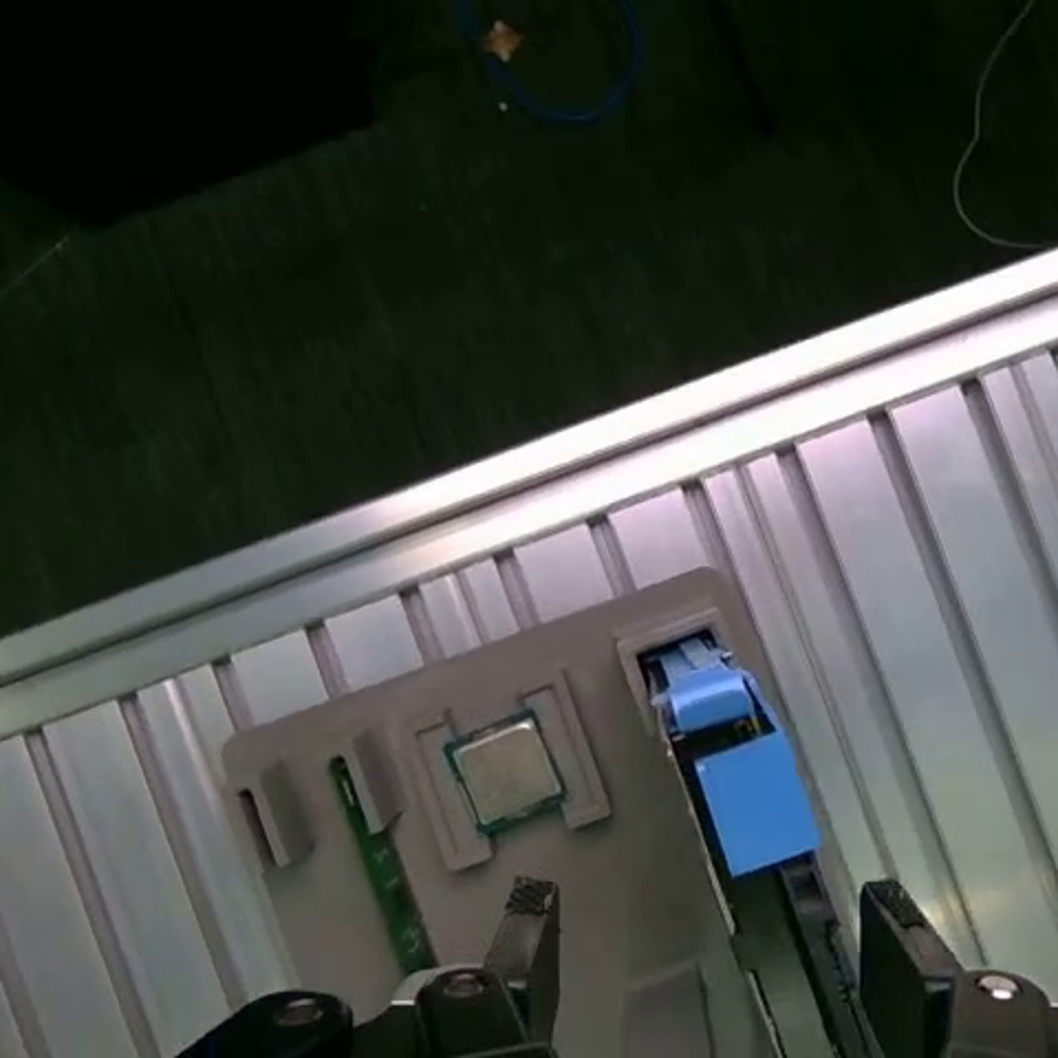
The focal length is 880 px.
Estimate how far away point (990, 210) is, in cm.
119.1
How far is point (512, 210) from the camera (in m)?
1.16
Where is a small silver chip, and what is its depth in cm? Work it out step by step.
Pixel: (505, 770)
Edge pixels: (488, 728), (525, 817)
Size in the image = sqrt((525 - 488)^2 + (817 - 728)^2) = 96 px
True size ≈ 3.6 cm
Distance from the camera = focal length * true size / size in the image = 880 * 3.6 / 96 = 33.0 cm
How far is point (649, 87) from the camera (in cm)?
117.5
